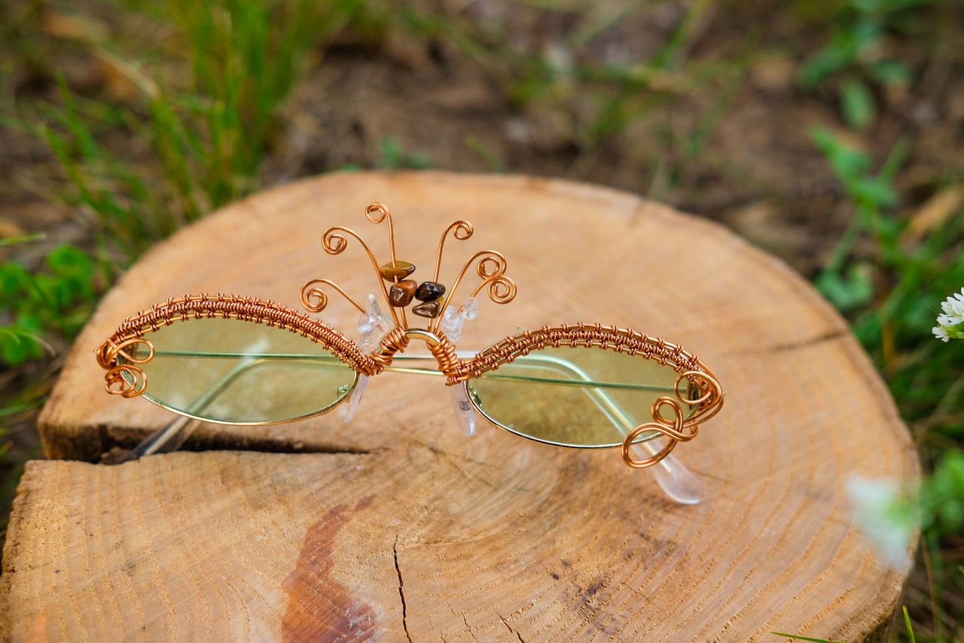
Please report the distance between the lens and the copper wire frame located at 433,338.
about 8.8 inches
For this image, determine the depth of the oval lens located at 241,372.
about 9.6 inches
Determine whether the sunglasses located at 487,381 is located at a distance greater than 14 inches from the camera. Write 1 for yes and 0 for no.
0
